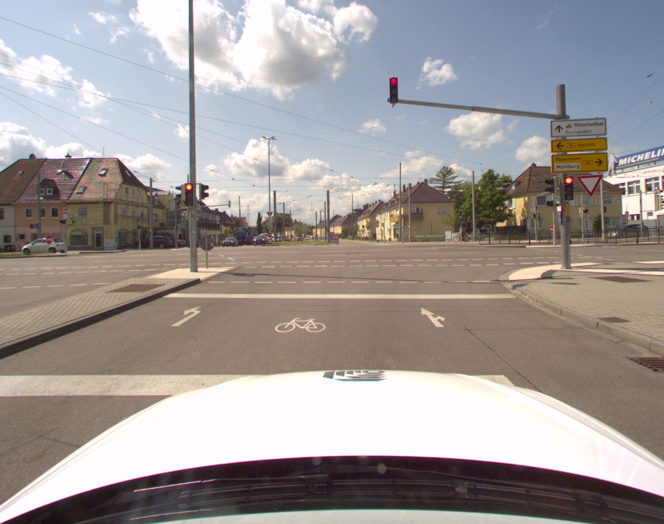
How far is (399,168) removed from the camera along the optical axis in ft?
186

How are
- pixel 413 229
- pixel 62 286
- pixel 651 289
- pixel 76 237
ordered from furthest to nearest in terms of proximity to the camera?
1. pixel 413 229
2. pixel 76 237
3. pixel 62 286
4. pixel 651 289

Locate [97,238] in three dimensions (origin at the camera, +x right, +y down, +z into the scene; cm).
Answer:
(-3383, -355, 5627)

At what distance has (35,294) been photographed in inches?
397

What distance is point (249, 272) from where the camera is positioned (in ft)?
45.1

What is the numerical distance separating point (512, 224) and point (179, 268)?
156ft

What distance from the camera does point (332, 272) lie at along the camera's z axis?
43.6 feet

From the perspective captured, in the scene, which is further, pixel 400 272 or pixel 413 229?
pixel 413 229

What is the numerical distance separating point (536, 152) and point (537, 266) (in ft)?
13.6

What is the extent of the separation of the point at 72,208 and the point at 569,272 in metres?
55.9

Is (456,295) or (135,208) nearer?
(456,295)

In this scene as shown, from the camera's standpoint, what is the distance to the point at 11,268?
60.7 feet

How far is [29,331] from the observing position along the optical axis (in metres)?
5.59

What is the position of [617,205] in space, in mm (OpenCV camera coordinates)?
(37397, -7247, 46894)

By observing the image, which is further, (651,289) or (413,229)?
(413,229)

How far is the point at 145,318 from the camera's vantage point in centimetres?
683

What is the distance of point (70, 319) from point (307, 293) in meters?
4.56

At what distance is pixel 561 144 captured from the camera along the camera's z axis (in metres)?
12.1

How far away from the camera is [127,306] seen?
7.60m

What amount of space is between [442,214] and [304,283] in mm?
55638

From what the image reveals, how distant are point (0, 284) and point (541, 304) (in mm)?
16165

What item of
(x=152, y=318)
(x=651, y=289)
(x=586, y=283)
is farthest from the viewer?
(x=586, y=283)

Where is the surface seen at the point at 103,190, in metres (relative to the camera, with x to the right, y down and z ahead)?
(-29.95, -9.40, 50.37)
